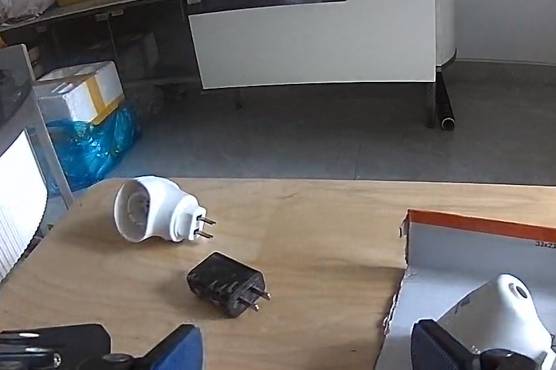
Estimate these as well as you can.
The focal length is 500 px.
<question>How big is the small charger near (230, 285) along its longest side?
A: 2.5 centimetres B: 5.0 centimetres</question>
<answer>B</answer>
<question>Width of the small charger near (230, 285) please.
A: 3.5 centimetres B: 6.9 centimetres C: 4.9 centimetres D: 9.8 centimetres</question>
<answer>A</answer>
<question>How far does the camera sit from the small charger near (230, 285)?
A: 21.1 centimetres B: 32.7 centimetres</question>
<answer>B</answer>
